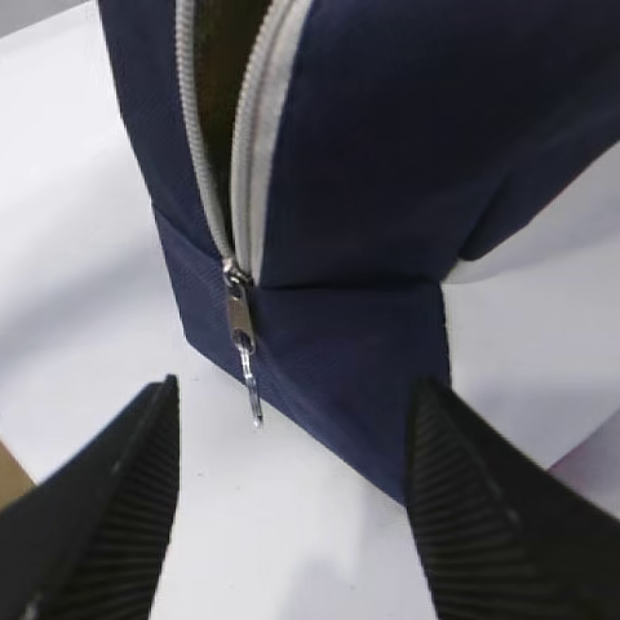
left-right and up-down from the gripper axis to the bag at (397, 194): Right by 2.2 cm, up by 3.8 cm
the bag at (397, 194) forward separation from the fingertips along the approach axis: 1.9 cm
